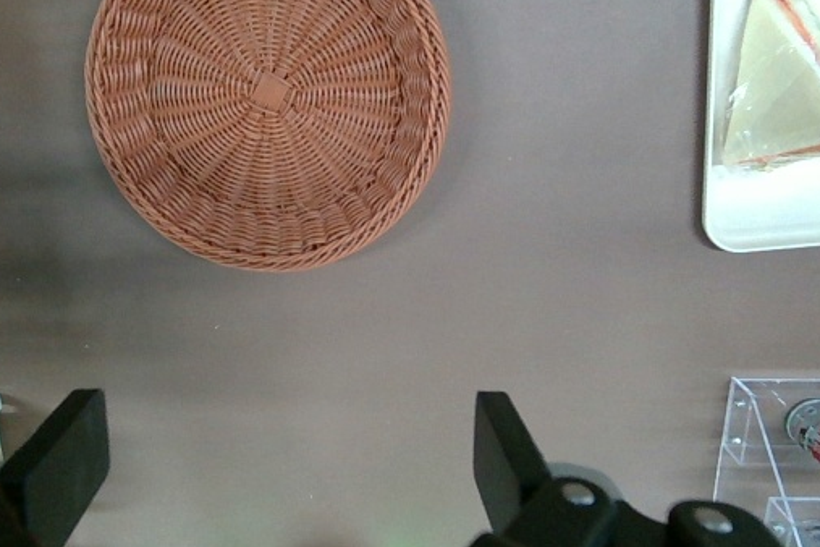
Need the vertical delta between the gripper's pointing axis and the round reddish-brown wicker basket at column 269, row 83 in end-effector coordinates. Use a full sentence.
The gripper's vertical error to the round reddish-brown wicker basket, expressed in its own frame, is 8.8 cm up.
How far forward of the tool tip is the round reddish-brown wicker basket, along the tool axis? Use a full sentence.
To be level with the round reddish-brown wicker basket, the gripper must still advance 38.8 cm.
I need to center on the round reddish-brown wicker basket. Shift left or right? Use a full sentence.
Relative to my fingers, the round reddish-brown wicker basket is on my left.
